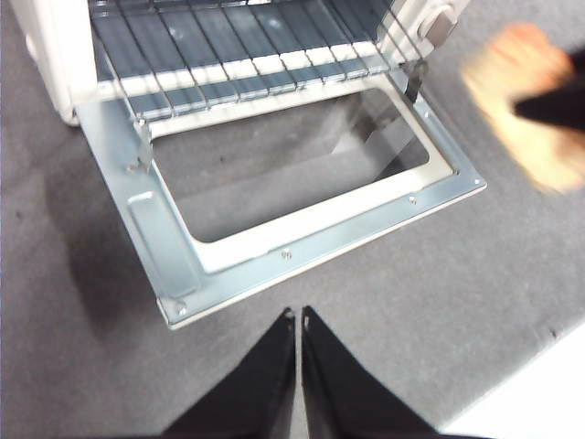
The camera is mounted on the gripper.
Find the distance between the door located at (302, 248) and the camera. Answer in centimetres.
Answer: Maybe 28.2 centimetres.
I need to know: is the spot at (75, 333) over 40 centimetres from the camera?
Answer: no
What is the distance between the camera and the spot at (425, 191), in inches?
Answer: Somewhere near 13.7 inches.
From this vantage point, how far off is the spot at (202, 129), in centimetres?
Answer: I'd say 34.5 centimetres.
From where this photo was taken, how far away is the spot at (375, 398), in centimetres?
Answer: 7.4 centimetres from the camera.
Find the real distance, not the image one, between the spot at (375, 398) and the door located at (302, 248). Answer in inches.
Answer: I'd say 8.2 inches.
